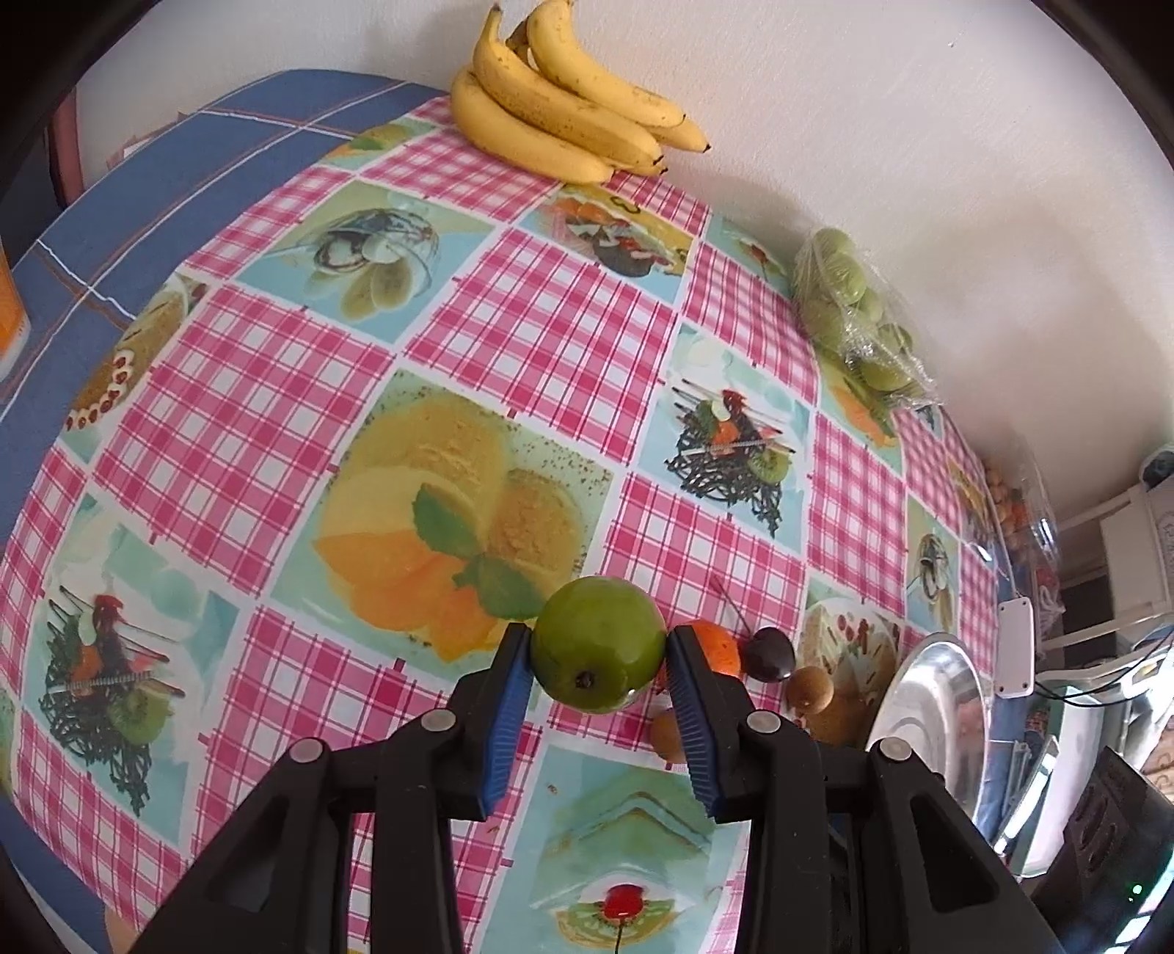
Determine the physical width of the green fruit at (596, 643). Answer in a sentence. The real width of the green fruit at (596, 643) is roughly 0.033 metres.
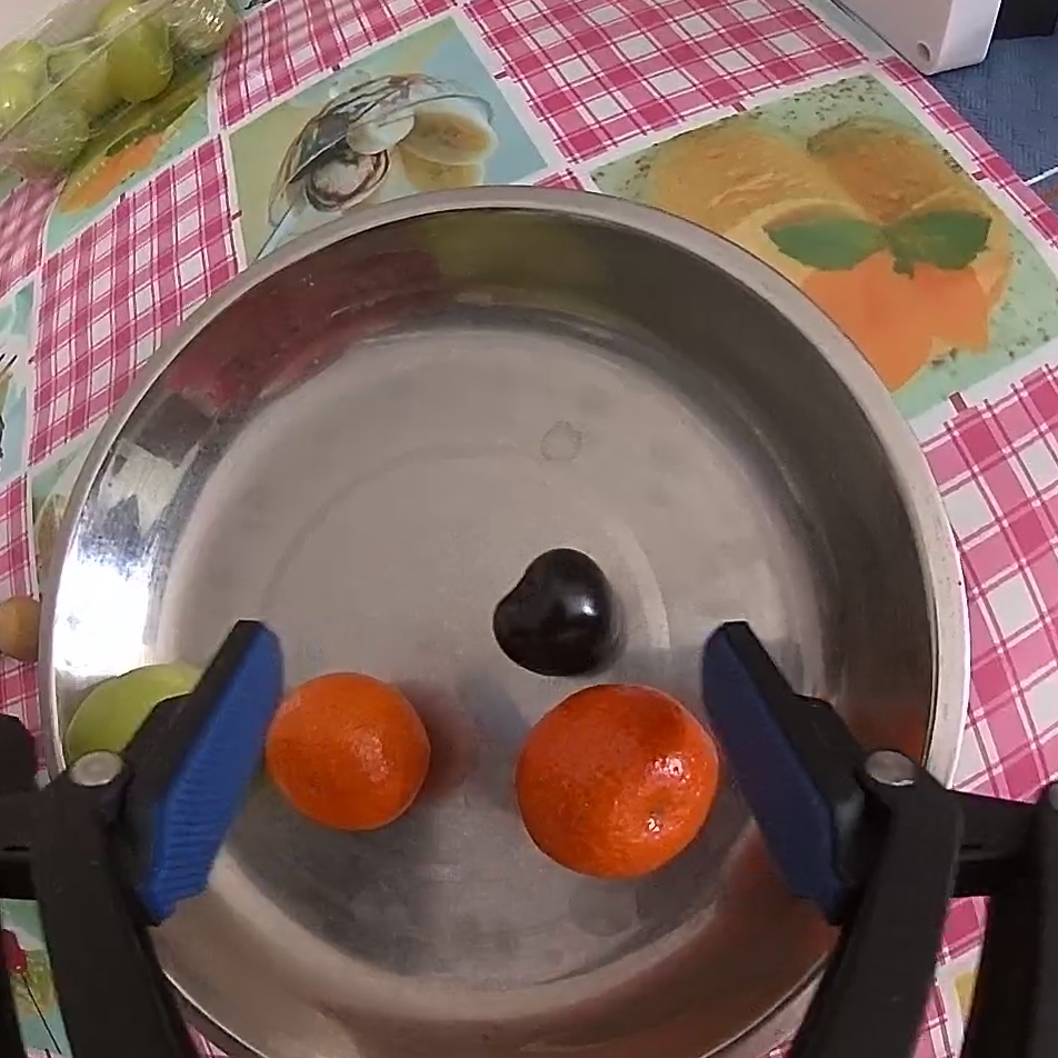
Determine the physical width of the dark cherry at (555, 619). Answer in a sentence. The real width of the dark cherry at (555, 619) is roughly 0.026 metres.
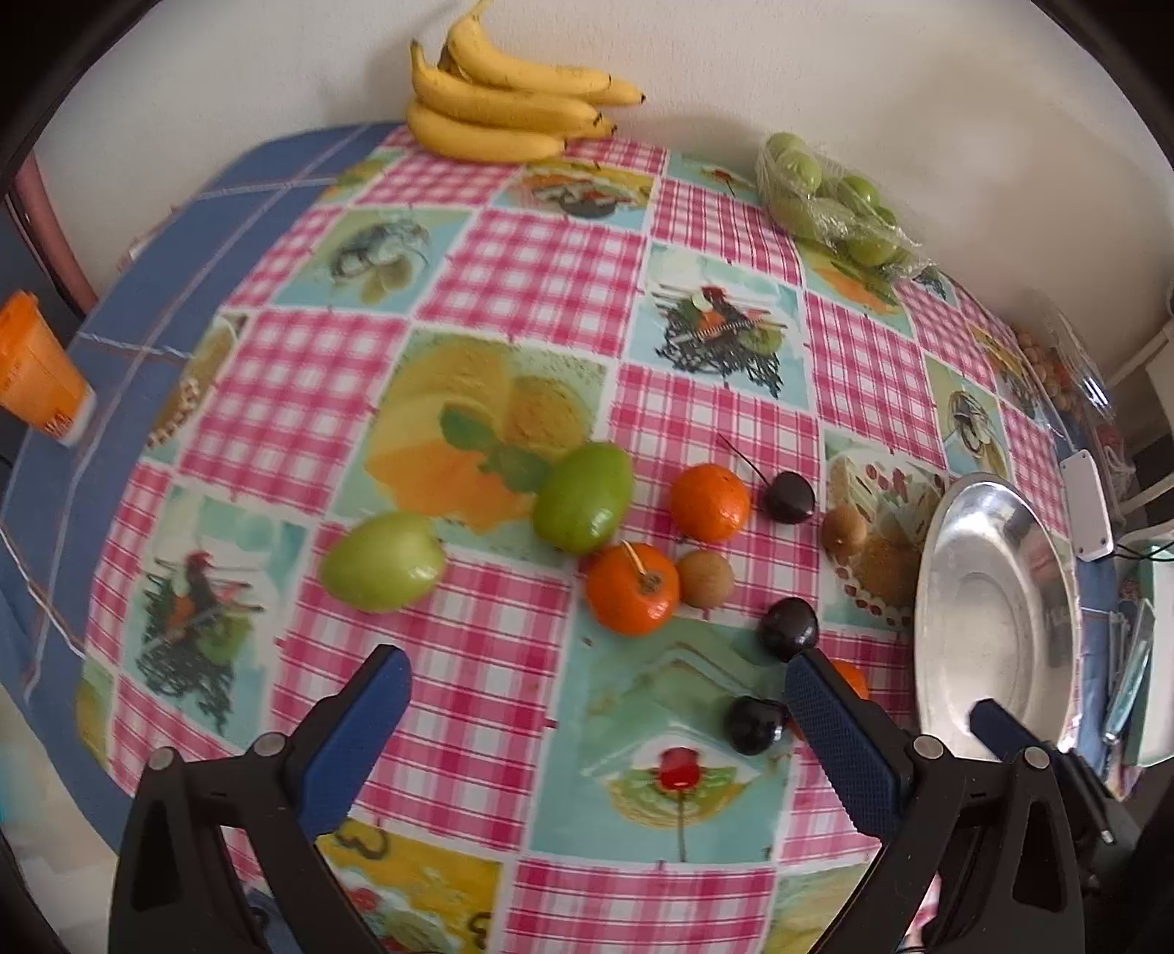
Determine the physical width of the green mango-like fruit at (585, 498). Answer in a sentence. The real width of the green mango-like fruit at (585, 498) is roughly 0.034 metres.
